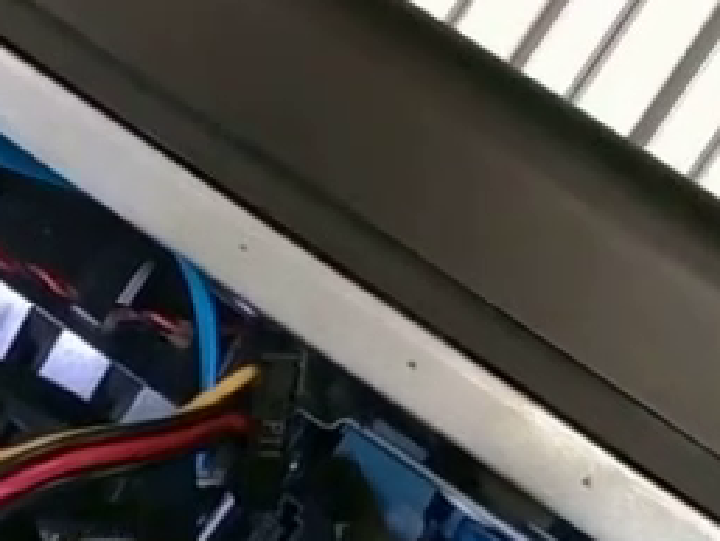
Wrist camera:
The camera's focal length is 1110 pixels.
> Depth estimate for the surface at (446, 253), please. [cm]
15.6 centimetres
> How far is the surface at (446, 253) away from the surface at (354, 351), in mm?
19 millimetres
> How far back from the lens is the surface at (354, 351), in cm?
15.8 centimetres
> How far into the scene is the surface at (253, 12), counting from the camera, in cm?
15.3 centimetres
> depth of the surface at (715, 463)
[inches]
6.3 inches
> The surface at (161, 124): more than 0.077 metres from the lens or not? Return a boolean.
True
